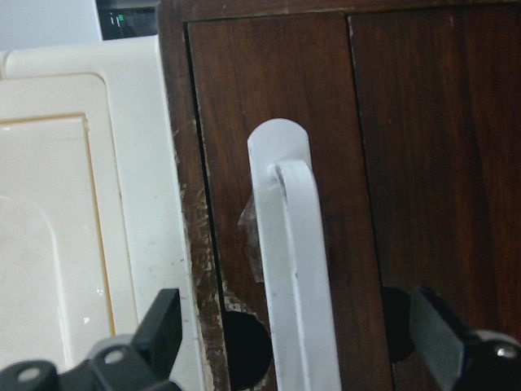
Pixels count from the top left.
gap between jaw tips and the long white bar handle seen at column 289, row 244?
Around 0.020 m.
